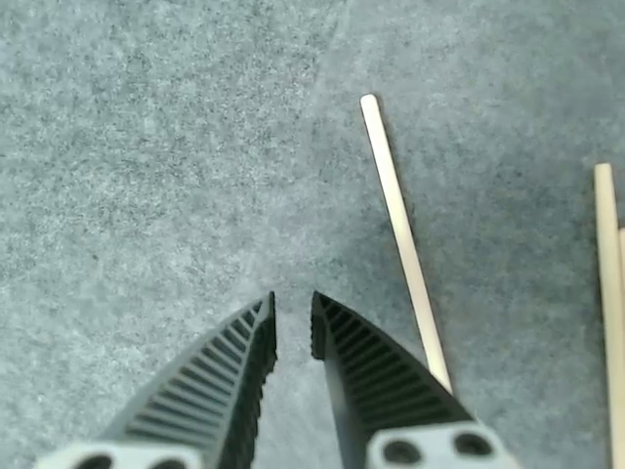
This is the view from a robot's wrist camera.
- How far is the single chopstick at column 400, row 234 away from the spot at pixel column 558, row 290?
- 57 mm
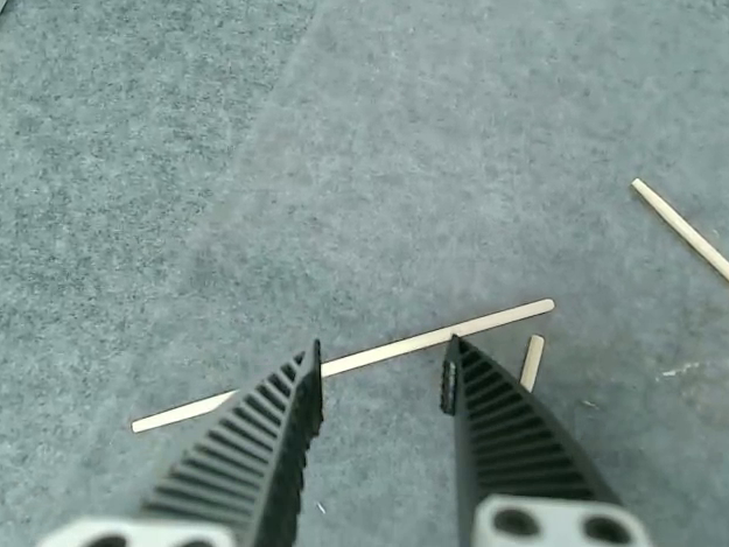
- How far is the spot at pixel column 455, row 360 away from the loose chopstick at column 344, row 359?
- 124 mm
